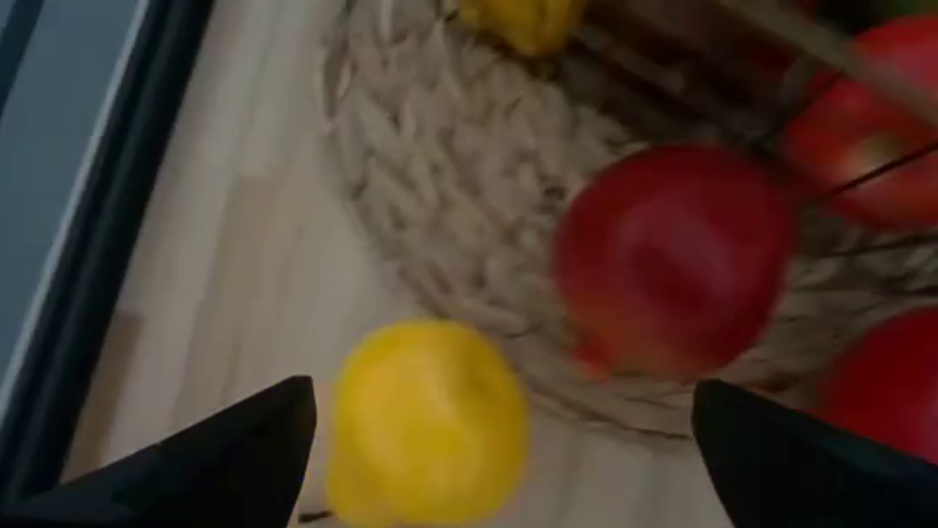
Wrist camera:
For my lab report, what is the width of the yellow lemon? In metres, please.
0.068 meters
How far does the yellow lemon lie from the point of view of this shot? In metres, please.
0.175 meters
